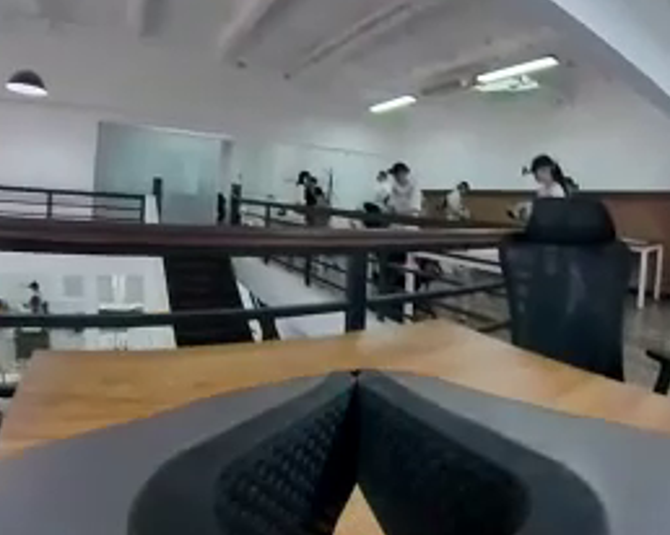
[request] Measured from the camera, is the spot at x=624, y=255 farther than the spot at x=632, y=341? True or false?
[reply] false
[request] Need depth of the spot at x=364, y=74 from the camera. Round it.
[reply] approx. 6.0 metres
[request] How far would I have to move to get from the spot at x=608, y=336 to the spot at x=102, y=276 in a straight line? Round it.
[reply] approx. 6.7 metres
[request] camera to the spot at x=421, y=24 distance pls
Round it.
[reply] approx. 4.3 metres
